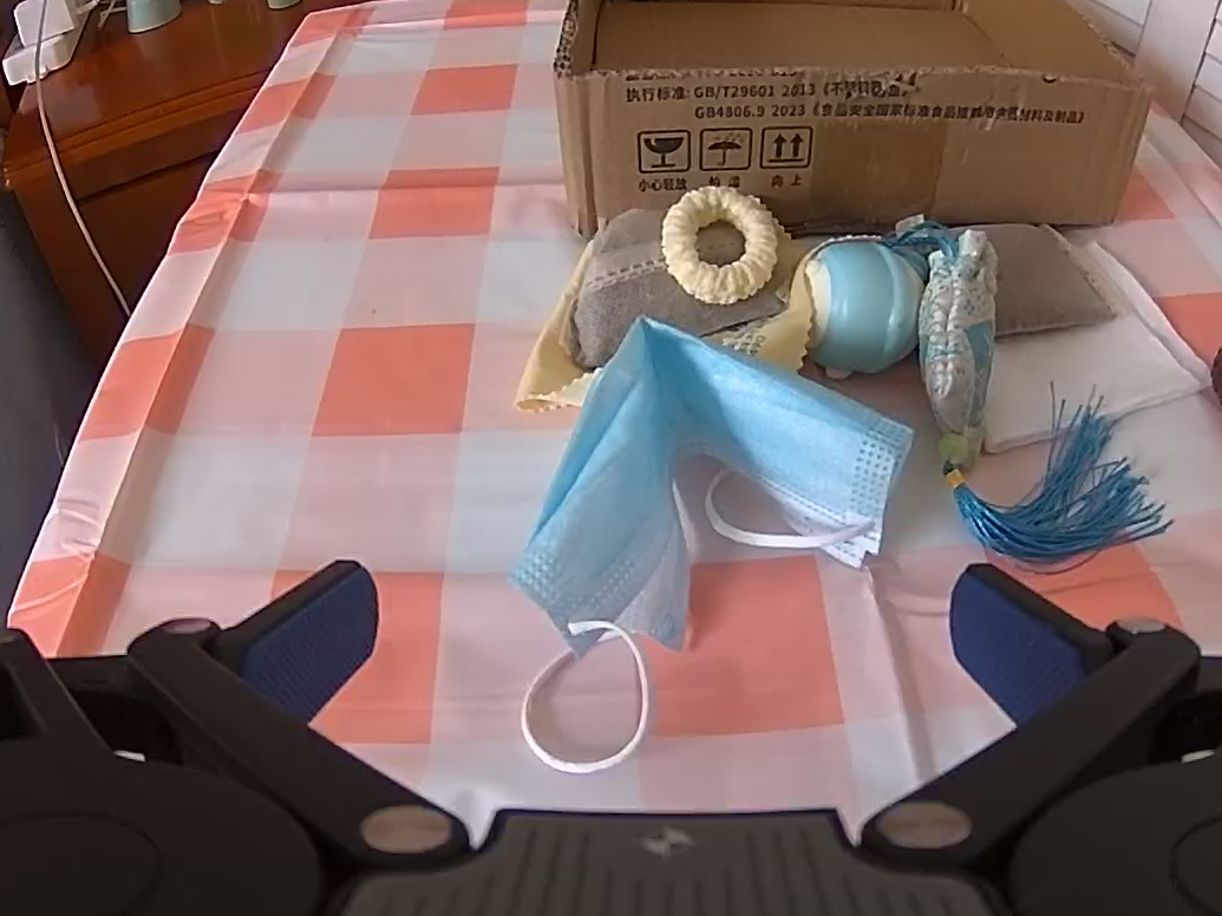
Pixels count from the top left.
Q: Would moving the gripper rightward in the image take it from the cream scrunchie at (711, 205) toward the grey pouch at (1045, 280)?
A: Yes.
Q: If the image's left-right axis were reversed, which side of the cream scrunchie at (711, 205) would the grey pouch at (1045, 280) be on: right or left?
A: Left.
